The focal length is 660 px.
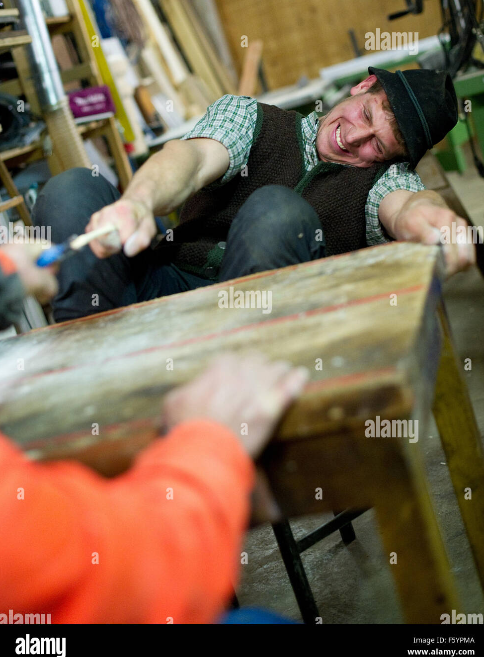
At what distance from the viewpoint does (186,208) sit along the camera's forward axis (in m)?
2.08

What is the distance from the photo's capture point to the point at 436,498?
6.36 feet

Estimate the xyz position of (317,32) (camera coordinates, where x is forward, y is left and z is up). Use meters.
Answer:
(7.84, -0.90, 3.51)

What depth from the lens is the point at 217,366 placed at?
0.84 metres

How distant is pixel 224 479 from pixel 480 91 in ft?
8.78

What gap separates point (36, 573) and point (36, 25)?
3489 millimetres

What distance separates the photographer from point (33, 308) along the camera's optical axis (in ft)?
10.2

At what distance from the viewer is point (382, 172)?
6.44ft

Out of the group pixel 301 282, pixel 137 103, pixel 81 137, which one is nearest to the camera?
pixel 301 282

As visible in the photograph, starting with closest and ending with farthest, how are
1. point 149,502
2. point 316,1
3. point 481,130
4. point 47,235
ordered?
point 149,502
point 47,235
point 481,130
point 316,1

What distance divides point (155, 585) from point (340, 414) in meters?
0.26

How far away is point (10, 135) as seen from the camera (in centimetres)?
335

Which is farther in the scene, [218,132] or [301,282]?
[218,132]

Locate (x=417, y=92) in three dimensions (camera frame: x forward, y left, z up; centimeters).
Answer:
(190, -50, 68)

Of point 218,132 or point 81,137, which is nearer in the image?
point 218,132

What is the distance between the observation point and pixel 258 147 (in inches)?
79.0

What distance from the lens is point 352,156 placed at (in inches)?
79.8

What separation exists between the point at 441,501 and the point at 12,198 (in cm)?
235

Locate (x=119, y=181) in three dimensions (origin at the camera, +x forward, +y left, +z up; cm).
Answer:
(465, 86, 103)

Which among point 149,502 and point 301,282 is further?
point 301,282

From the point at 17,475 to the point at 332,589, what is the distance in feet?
4.18

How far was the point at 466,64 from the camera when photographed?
11.2 feet
